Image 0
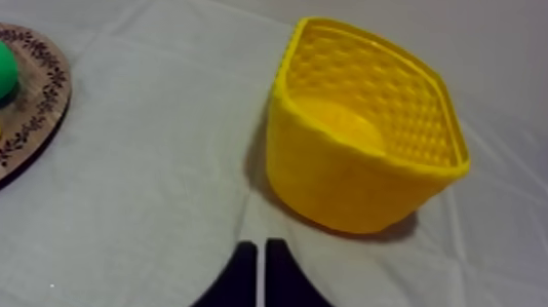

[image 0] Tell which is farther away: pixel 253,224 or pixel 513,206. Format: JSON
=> {"answer": "pixel 513,206"}
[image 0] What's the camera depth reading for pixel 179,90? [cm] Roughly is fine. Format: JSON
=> {"answer_cm": 42}
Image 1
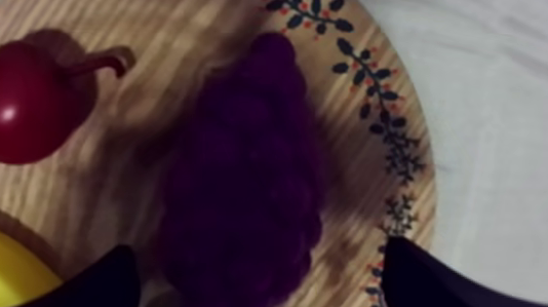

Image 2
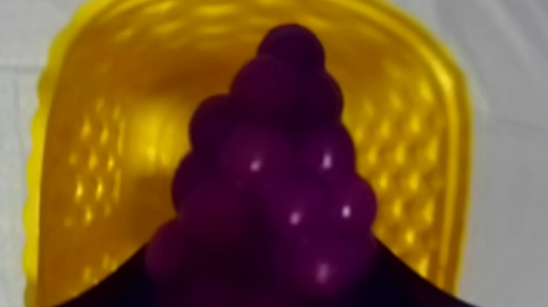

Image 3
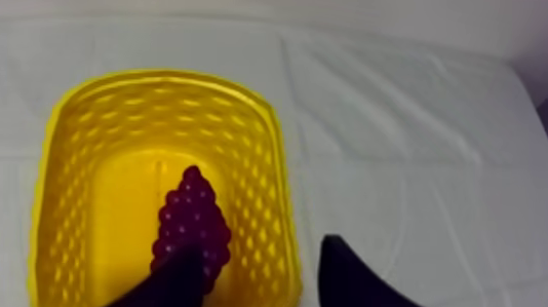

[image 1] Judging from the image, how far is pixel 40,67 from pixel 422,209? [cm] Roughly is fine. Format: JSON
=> {"answer_cm": 18}
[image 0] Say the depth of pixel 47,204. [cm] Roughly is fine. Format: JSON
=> {"answer_cm": 28}
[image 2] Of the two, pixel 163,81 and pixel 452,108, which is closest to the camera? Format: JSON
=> {"answer": "pixel 452,108"}
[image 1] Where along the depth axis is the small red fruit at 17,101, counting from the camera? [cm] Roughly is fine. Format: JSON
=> {"answer_cm": 11}
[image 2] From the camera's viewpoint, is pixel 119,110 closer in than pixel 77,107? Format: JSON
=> {"answer": false}
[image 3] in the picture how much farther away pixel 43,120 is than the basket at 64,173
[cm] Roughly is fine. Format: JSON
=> {"answer_cm": 9}
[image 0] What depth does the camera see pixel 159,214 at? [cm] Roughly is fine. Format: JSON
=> {"answer_cm": 31}
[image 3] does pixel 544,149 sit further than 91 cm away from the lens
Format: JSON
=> {"answer": false}
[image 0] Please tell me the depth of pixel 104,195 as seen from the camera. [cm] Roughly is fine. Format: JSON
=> {"answer_cm": 30}
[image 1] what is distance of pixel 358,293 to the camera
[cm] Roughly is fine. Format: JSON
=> {"answer_cm": 20}
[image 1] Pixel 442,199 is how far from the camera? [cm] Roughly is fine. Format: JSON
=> {"answer_cm": 20}
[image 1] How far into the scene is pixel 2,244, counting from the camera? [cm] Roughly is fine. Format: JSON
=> {"answer_cm": 14}
